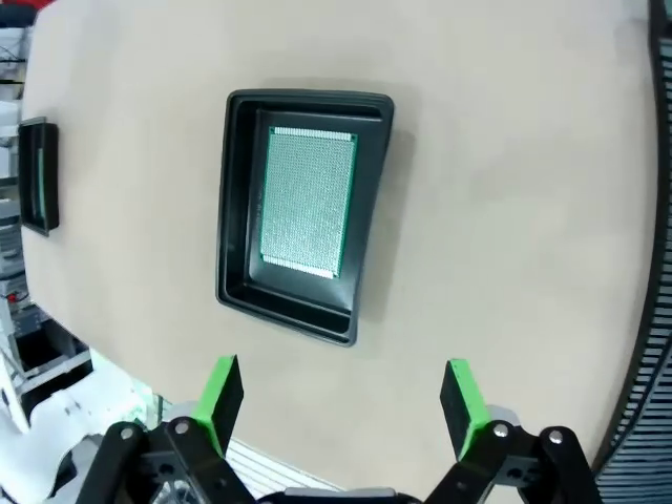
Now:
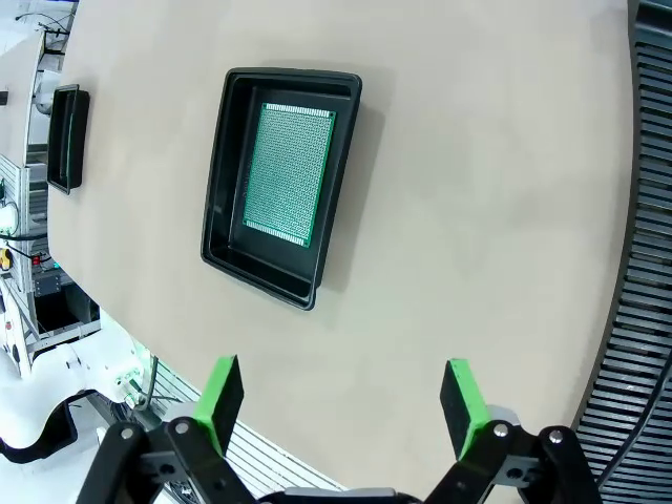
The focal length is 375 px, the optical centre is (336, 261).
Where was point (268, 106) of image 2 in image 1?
[277, 130]
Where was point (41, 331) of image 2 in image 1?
[25, 369]
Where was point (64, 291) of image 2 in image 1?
[44, 327]
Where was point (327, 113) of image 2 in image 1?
[348, 136]
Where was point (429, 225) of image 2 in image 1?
[470, 247]
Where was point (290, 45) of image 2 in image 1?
[295, 61]
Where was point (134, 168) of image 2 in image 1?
[121, 204]
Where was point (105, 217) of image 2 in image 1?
[92, 259]
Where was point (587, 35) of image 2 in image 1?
[610, 46]
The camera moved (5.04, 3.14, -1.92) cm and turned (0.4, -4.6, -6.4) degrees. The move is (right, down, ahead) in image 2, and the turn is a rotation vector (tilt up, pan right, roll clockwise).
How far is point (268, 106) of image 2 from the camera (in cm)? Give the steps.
Same point in image 1: (277, 130)
Lens distortion: too large to triangulate
Estimated depth: about 32.5 cm
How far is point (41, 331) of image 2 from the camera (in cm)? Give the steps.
Same point in image 1: (25, 369)
Lens distortion: too large to triangulate
Estimated depth: about 208.6 cm
